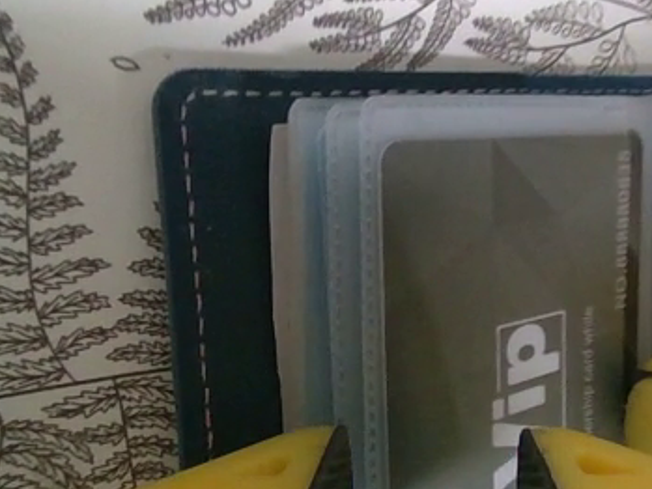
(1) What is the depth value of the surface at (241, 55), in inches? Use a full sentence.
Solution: From the viewpoint of this photo, the surface at (241, 55) is 3.9 inches away.
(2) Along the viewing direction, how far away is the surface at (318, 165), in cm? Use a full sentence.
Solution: The camera is separated from the surface at (318, 165) by 9.6 centimeters.
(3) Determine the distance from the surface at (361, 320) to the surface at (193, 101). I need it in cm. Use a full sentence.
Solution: In the real scene, the surface at (361, 320) and the surface at (193, 101) are separated by 3.6 centimeters, point to point.
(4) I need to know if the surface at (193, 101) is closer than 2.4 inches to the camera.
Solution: No
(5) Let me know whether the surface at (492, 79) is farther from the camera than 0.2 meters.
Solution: No
